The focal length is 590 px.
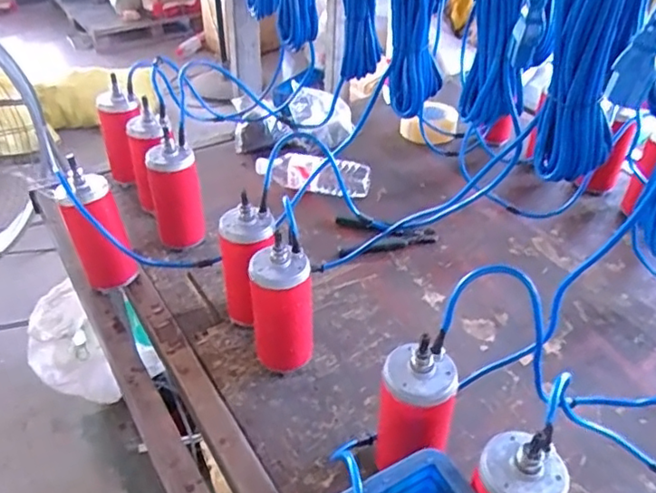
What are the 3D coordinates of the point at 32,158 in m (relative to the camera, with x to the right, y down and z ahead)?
(-0.834, -0.249, 1.653)

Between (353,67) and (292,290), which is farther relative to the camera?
(353,67)

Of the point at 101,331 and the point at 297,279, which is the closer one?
the point at 297,279

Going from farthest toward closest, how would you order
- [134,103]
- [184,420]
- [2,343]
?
[2,343] → [184,420] → [134,103]

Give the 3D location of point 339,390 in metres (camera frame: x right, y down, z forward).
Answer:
(0.015, 0.188, 0.770)

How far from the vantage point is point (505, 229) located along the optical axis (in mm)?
1038

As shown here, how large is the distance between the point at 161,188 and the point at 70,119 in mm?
1827

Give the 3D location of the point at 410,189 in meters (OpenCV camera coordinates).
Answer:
(0.154, -0.106, 1.101)

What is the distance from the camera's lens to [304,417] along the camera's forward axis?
0.74 meters

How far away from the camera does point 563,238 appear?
1014 mm

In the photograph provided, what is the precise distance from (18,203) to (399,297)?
1.37m

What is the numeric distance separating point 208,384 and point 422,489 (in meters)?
0.33

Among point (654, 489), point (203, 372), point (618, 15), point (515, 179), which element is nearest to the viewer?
point (618, 15)

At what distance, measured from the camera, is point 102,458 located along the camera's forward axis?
5.022ft

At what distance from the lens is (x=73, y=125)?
246.4cm

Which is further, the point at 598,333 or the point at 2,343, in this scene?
the point at 2,343

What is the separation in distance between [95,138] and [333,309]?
1.85m

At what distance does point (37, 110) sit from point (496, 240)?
126.2cm

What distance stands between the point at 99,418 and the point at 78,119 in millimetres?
1343

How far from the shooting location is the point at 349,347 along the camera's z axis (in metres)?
0.82

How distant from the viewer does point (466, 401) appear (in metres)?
0.76

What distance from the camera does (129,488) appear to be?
1468 millimetres

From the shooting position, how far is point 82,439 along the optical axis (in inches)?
61.94
